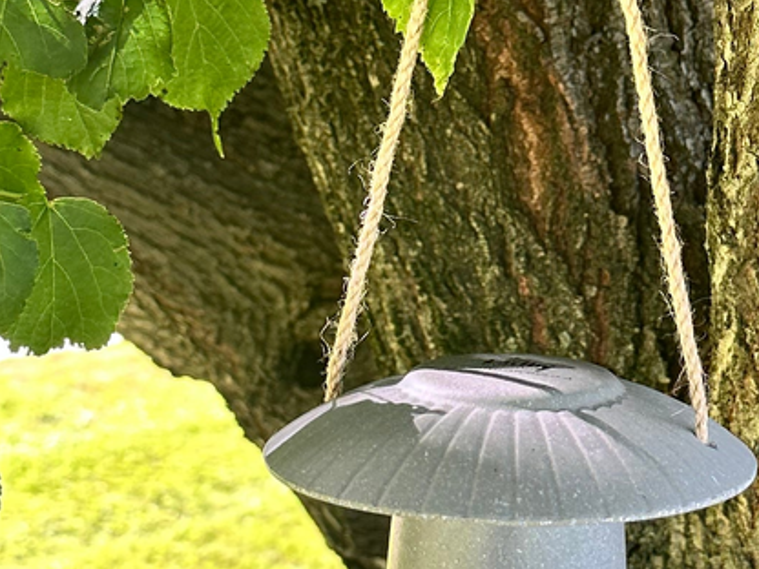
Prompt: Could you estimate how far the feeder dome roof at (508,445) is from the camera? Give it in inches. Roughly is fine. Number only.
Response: 26

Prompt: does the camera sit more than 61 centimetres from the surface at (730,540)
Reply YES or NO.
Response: YES.

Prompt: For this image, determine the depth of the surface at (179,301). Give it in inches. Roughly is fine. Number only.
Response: 47

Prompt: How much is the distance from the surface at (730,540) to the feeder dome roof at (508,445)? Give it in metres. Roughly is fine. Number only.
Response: 0.25

